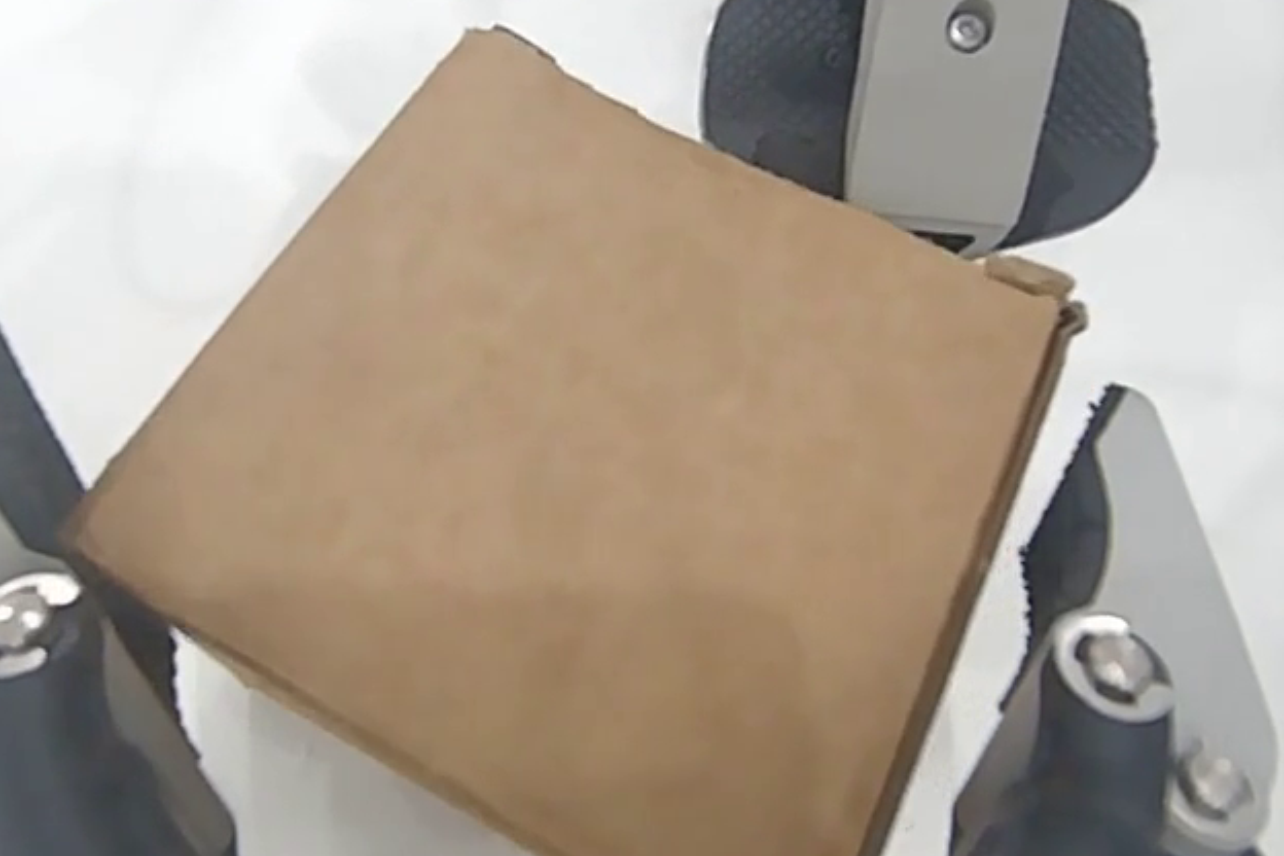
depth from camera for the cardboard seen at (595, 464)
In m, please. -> 0.099m
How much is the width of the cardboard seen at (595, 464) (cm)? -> 8.1cm
